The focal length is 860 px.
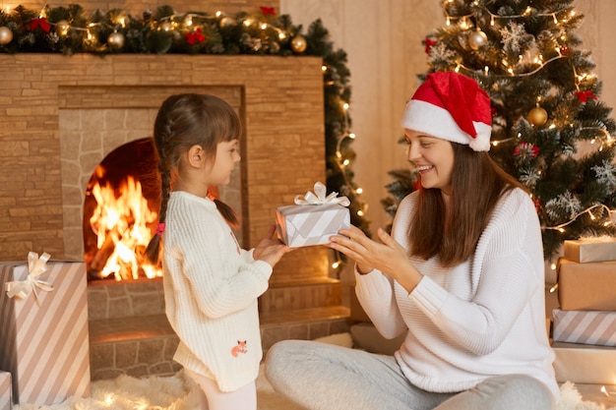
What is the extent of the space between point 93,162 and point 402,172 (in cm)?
142

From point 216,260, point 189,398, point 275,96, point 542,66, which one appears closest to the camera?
point 216,260

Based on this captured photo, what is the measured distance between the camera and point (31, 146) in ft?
12.2

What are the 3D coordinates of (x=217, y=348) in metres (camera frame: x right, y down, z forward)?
(-0.21, 0.33, 2.01)

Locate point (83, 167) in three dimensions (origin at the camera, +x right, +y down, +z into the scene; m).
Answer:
(-1.04, -0.17, 3.97)

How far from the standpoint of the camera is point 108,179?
13.7 feet

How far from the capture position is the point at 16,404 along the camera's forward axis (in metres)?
2.86

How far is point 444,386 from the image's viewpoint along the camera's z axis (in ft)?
6.93

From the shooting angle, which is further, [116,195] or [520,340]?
[116,195]

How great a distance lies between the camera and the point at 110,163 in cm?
419

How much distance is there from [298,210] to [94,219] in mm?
2282

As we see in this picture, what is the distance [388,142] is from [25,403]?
110 inches

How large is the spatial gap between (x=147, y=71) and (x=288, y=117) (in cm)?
70

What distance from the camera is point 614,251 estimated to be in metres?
3.01

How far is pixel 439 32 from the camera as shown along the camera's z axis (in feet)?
12.0

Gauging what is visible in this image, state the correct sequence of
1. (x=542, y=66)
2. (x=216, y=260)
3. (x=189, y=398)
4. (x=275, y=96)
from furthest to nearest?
(x=275, y=96)
(x=542, y=66)
(x=189, y=398)
(x=216, y=260)

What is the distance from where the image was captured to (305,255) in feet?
13.7

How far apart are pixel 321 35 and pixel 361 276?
2193mm

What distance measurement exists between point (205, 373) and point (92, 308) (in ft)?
6.76

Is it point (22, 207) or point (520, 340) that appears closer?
point (520, 340)

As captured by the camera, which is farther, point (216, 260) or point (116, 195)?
point (116, 195)

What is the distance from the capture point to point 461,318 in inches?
77.0

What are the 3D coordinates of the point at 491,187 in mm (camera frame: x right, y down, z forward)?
(464, -45, 2178)
